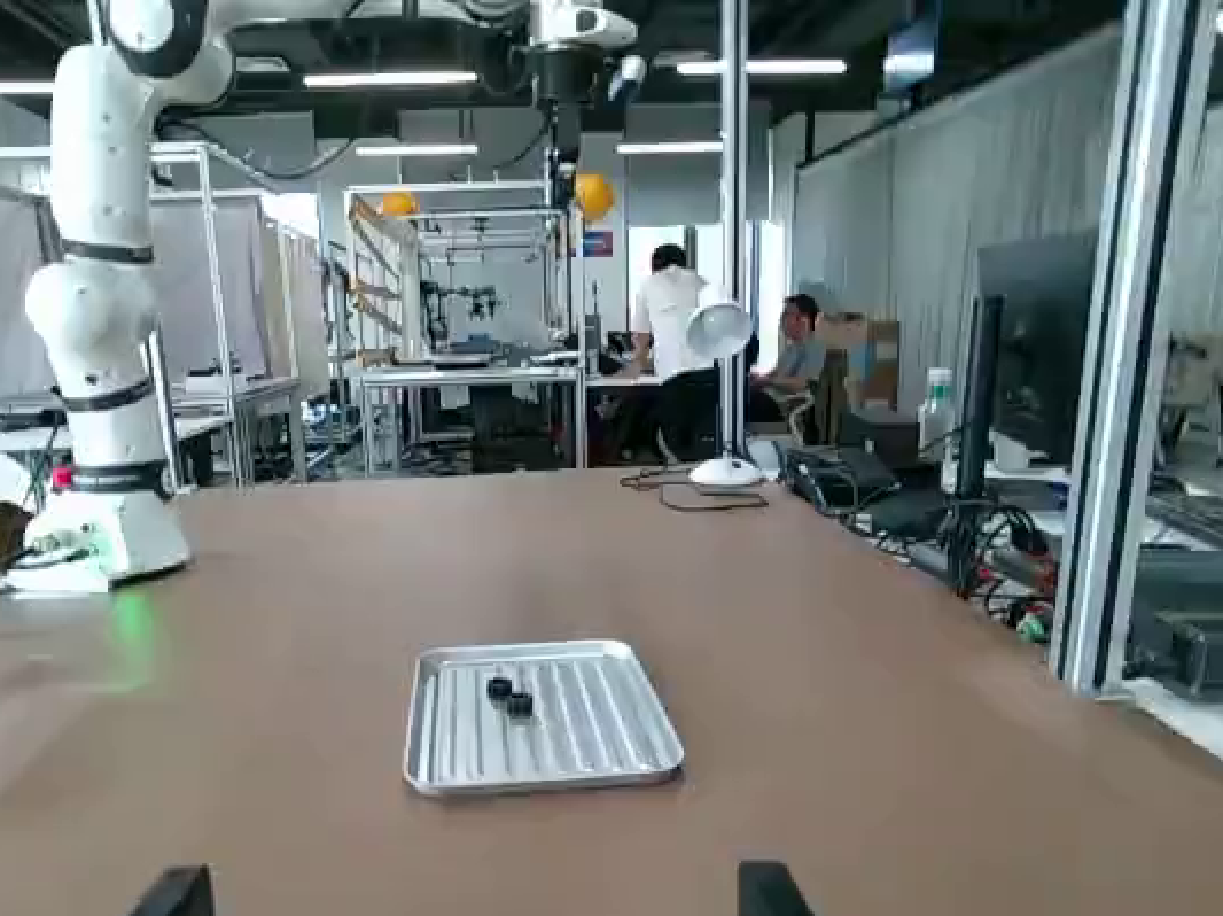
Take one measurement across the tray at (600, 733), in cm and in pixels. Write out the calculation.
Real size ≈ 20.0 cm
Edges: (409, 724), (663, 710)
Apparent size = √((663 − 409)² + (724 − 710)²) = 254 px
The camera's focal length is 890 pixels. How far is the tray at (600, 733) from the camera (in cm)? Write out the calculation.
Distance = focal length × real size / apparent size = 890 × 20.0 / 254 = 70.1 cm
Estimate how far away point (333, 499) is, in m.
1.649
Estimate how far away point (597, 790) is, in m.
0.607
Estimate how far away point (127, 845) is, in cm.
55.8
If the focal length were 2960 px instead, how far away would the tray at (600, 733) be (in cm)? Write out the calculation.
Distance = focal length × real size / apparent size = 2960 × 20.0 / 254 = 233.1 cm
